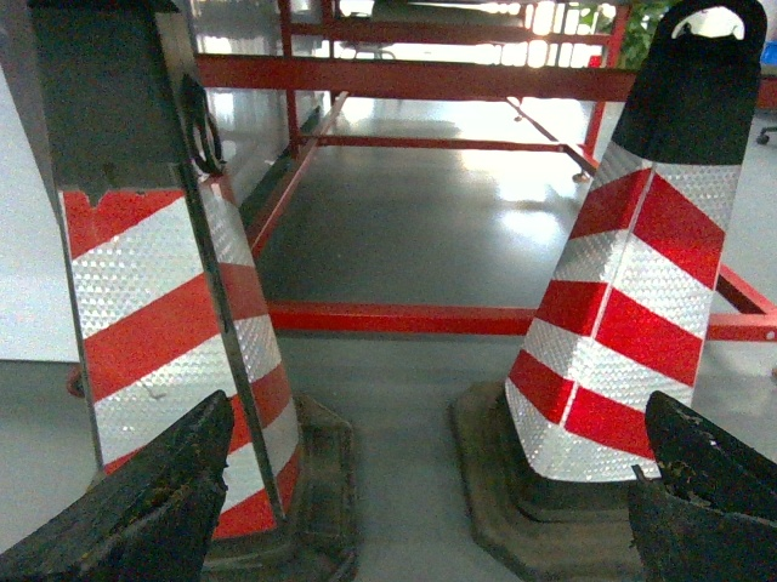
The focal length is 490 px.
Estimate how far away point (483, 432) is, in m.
0.83
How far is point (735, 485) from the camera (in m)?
0.07
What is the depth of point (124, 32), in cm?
35.7
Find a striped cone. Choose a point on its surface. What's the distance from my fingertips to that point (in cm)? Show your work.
Where the fingertips would meet: pixel (442, 413), depth: about 10.0 cm
Striped cone: pixel (619, 326), depth: about 56.7 cm
Forward = object depth - fingertip depth = 56.7 - 10.0 = 46.7 cm
Right of the fingertips: about 24.5 cm
Down from the fingertips: about 0.5 cm
Total distance = sqrt(forward^2 + right^2 + down^2) = sqrt(46.7^2 + 24.5^2 + 0.5^2) = 52.7 cm
